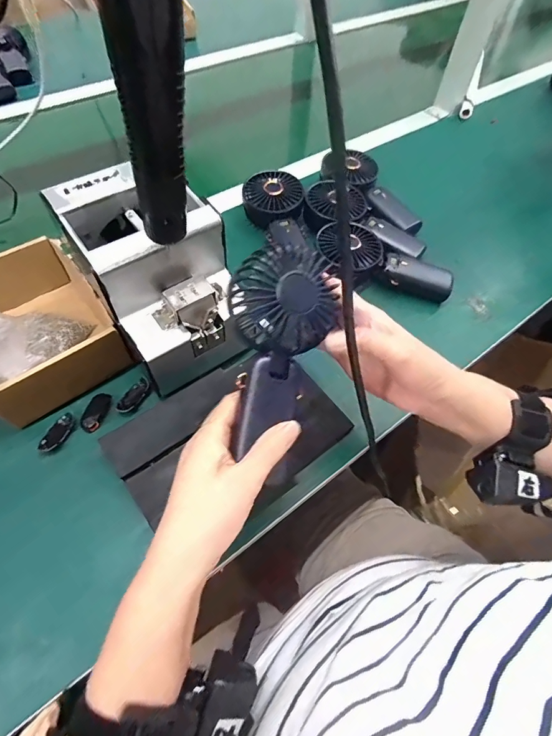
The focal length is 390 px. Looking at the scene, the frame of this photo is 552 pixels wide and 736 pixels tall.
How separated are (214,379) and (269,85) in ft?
3.18

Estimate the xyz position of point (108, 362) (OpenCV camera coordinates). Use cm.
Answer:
(-18.1, -0.6, 41.8)

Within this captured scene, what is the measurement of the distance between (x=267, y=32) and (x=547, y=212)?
0.84m

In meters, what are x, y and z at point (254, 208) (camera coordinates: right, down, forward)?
(-0.030, -0.221, 0.537)

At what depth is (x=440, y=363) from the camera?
1.048 ft

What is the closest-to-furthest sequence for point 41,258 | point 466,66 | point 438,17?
1. point 41,258
2. point 466,66
3. point 438,17

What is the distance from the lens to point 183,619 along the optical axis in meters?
0.23

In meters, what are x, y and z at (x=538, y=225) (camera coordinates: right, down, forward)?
(0.531, -0.289, 0.784)

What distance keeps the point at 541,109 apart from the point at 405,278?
0.57 meters

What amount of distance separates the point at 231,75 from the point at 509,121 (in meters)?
0.68

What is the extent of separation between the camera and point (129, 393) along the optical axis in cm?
42.1

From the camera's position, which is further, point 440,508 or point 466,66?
point 466,66

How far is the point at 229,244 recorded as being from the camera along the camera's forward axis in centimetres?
54.1

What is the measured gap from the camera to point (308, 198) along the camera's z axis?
0.55 meters

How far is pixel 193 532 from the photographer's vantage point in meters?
0.24

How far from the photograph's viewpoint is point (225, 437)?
0.28 m

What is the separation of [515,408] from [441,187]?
726mm

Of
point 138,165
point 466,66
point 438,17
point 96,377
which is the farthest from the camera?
point 438,17

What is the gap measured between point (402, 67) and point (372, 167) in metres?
1.03

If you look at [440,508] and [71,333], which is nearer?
[71,333]

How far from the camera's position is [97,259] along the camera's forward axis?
325 mm

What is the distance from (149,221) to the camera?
0.959 ft

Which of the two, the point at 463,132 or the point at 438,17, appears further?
the point at 438,17
